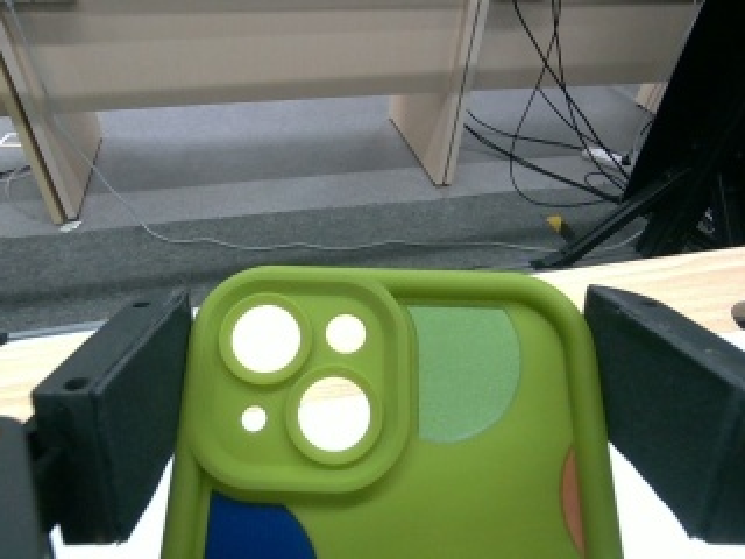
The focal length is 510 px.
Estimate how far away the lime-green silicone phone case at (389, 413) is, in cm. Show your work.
Real size: about 7.3 cm
Edges: (182, 413), (601, 413)
Size in pixels = 601 - 182 = 419 px
Depth = focal length * real size / size in pixels = 510 * 7.3 / 419 = 8.9 cm
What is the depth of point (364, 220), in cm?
153.4
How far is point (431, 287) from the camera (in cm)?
9.2
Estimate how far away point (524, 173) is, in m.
1.758
